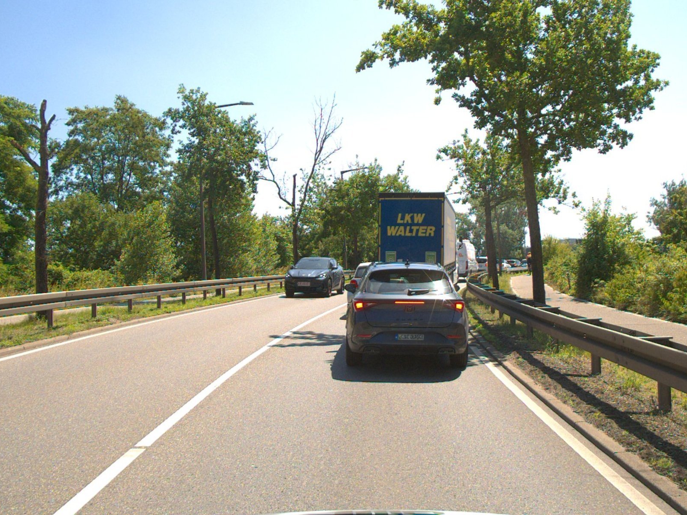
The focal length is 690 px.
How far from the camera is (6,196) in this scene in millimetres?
31900

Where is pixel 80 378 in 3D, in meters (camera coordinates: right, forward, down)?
(-3.28, 8.71, 1.44)

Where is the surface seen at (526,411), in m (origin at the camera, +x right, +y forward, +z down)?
(1.88, 7.13, 1.51)

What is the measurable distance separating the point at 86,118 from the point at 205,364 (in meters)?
46.8

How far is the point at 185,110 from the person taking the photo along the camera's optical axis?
88.1 feet

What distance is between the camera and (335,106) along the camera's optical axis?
38.9m

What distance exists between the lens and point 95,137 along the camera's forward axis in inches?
1976

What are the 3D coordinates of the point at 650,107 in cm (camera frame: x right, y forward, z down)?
(692, 1553, -322)

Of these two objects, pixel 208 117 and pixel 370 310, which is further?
pixel 208 117

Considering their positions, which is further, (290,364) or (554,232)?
(554,232)

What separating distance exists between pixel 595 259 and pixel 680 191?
296 inches

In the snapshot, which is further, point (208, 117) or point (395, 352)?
point (208, 117)

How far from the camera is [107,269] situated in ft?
133

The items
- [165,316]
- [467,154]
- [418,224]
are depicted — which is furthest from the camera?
[418,224]

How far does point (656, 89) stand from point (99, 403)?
13.3m

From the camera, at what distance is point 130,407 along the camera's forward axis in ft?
23.2

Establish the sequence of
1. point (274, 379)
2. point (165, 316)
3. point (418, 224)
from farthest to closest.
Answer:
1. point (418, 224)
2. point (165, 316)
3. point (274, 379)

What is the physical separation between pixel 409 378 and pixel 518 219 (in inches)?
1156

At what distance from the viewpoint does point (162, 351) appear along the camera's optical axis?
37.0ft

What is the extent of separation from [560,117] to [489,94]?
1688 millimetres

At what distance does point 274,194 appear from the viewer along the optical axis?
38.6 meters

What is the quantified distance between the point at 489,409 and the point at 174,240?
3233 cm

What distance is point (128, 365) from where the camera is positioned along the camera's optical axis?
9.75 meters
